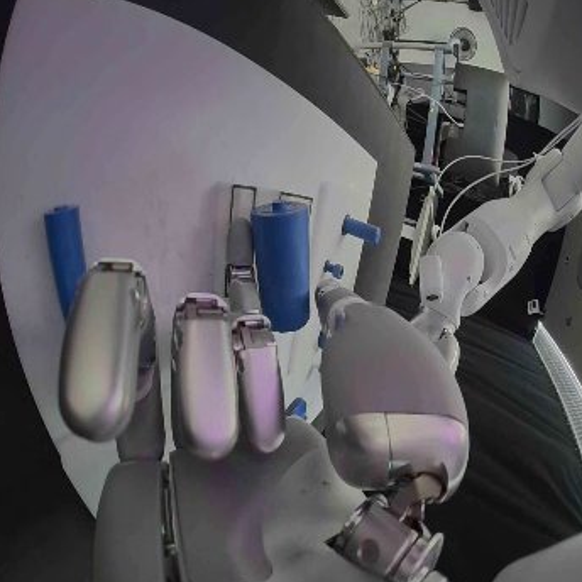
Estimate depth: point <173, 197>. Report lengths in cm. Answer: 10.1 cm
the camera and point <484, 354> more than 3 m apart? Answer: Nope
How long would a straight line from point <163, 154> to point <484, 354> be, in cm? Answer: 240.1 cm
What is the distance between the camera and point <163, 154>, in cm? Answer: 9.1 cm
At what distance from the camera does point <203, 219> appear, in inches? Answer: 4.7 in
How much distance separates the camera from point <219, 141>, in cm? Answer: 11.2 cm
